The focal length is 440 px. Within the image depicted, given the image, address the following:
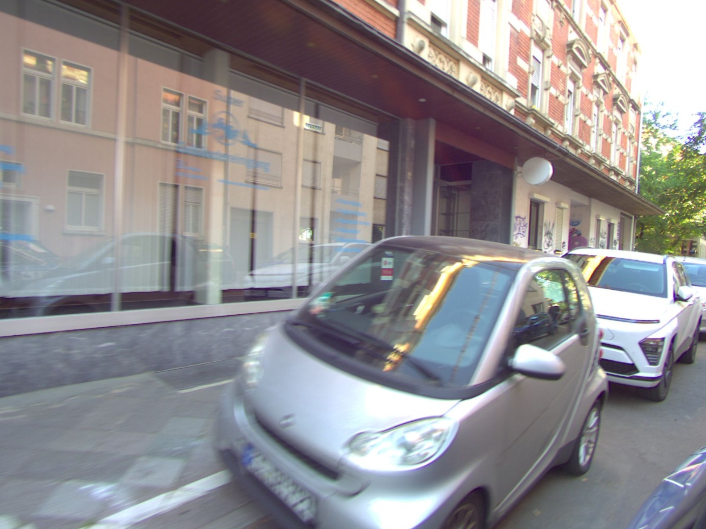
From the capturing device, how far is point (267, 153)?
5875 millimetres

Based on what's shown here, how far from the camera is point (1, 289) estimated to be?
3.71 m

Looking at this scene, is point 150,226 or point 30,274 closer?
point 30,274

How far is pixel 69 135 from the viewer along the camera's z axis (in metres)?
4.04

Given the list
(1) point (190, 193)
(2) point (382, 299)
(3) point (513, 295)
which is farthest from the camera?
(1) point (190, 193)

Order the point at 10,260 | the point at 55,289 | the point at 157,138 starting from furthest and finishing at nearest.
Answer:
the point at 157,138
the point at 55,289
the point at 10,260

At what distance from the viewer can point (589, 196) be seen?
16.1 m

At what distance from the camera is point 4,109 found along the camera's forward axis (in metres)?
3.66

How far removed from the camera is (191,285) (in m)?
5.12

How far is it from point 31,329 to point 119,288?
108cm

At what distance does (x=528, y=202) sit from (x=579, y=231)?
20.2 feet

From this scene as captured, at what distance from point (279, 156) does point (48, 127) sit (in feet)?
9.15

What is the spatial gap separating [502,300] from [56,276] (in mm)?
3963

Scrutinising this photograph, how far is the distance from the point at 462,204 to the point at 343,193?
625 centimetres

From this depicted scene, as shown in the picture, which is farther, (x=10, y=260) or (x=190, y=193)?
(x=190, y=193)

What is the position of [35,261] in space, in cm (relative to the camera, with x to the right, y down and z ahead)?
(-281, -3, 374)

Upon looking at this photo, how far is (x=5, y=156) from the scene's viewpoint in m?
3.64

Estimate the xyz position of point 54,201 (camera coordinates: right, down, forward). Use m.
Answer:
(-2.78, -0.56, 3.96)

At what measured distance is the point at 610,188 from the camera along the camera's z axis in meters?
14.8

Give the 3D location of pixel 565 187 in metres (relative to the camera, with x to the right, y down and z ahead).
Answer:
(6.36, -2.24, 13.77)

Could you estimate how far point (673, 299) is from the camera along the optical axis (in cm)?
527

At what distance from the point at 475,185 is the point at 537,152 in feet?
4.69

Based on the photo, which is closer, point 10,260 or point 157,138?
point 10,260
